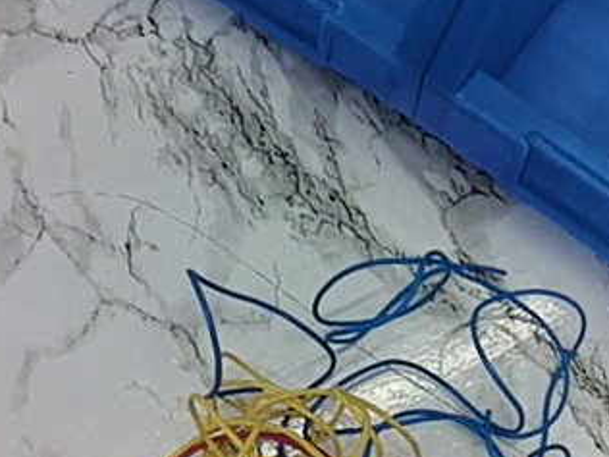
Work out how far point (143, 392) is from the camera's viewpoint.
The camera is 233 mm from point (143, 392).
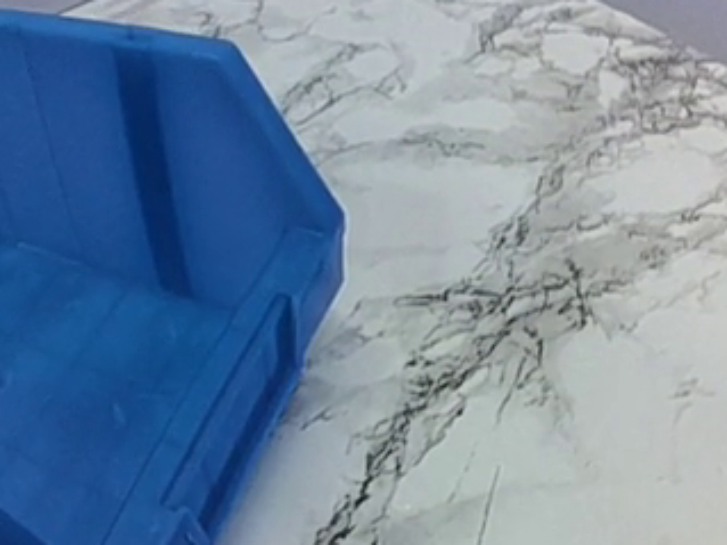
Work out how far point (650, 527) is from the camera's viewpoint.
The camera is 230 mm from point (650, 527).
